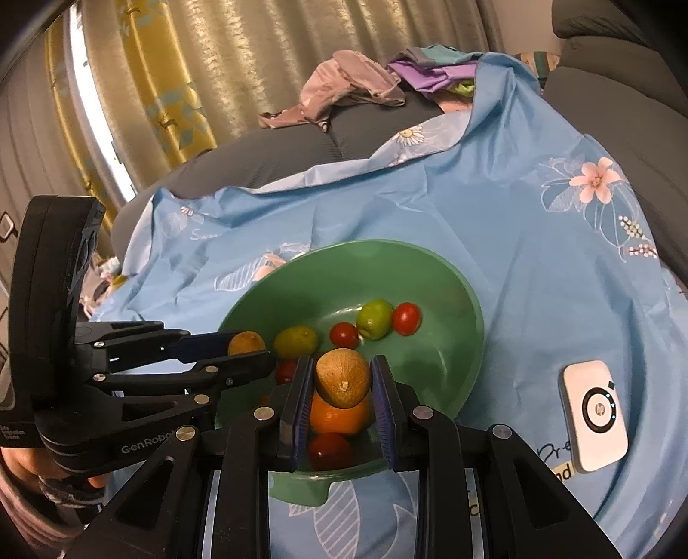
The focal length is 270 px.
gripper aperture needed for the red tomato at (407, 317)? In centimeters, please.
approximately 2.7 cm
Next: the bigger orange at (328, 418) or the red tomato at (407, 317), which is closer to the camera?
the bigger orange
